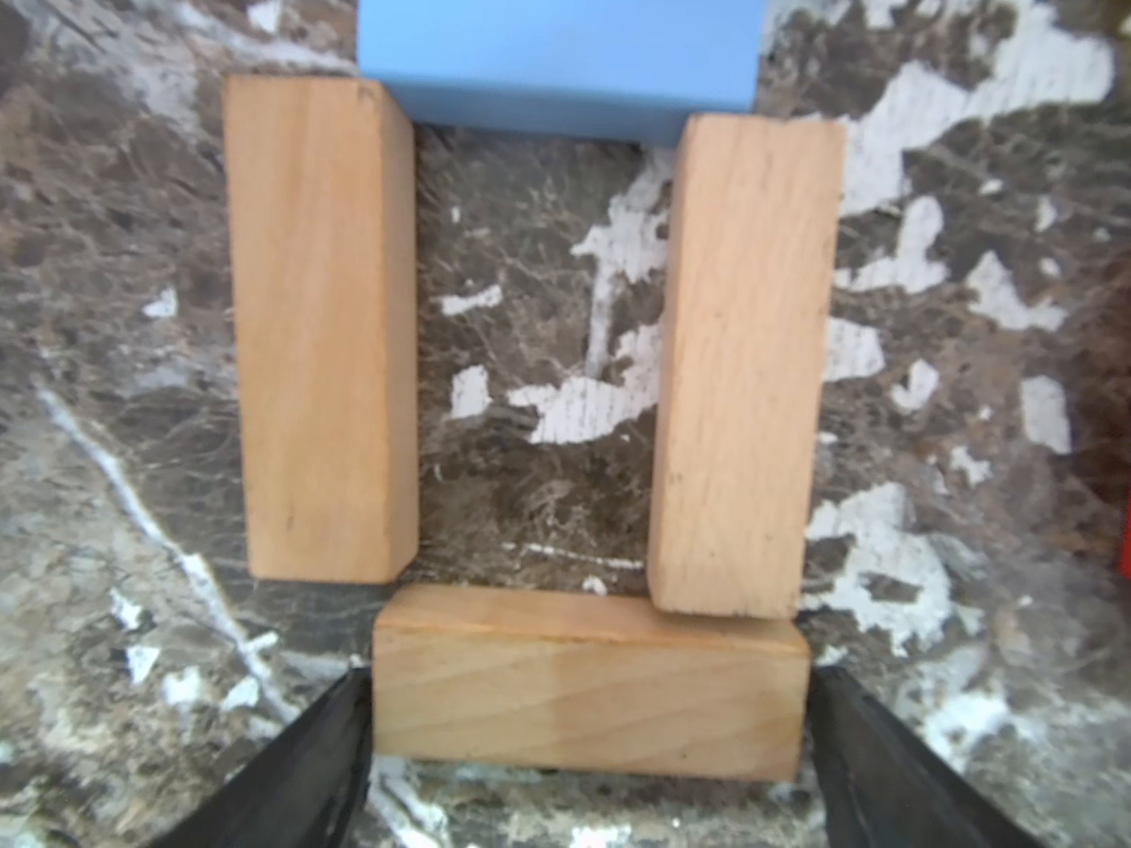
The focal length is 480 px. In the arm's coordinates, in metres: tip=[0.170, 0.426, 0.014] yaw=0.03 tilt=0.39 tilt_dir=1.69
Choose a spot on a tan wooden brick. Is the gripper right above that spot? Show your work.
Tan wooden brick: pixel (587, 704)
Spot straight below the gripper: (594, 697)
Error right in the picture ≈ -0.001 m
Error up in the picture ≈ 0.005 m
Picture right, in the arm's axes = (cos(yaw), sin(yaw)) = (cos(0.03), sin(0.03)) = (1.000, 0.030)
Picture up, in the arm's axes = (-sin(yaw), cos(yaw)) = (-0.030, 1.000)
Move = error right · picture right + error up · picture up = -0.001 · (1.000, 0.030) + 0.005 · (-0.030, 1.000) = (-0.001, 0.005) m
Goal = tip + move = (0.170, 0.426) + (-0.001, 0.005) = (0.169, 0.431) m
Distance to move = √((-0.001)² + 0.005²) = 0.005 m
Lined up (within 0.02 m)? 0.005 < 0.02, so yes
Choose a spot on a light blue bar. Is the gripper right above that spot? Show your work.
Light blue bar: pixel (556, 59)
Spot straight below the gripper: (594, 697)
Error right in the picture ≈ -0.005 m
Error up in the picture ≈ 0.103 m
Picture right, in the arm's axes = (cos(yaw), sin(yaw)) = (cos(0.03), sin(0.03)) = (1.000, 0.030)
Picture up, in the arm's axes = (-sin(yaw), cos(yaw)) = (-0.030, 1.000)
Move = error right · picture right + error up · picture up = -0.005 · (1.000, 0.030) + 0.103 · (-0.030, 1.000) = (-0.008, 0.103) m
Goal = tip + move = (0.170, 0.426) + (-0.008, 0.103) = (0.162, 0.529) m
Distance to move = √((-0.008)² + 0.103²) = 0.103 m
Lined up (within 0.02 m)? 0.103 ≥ 0.02, so no
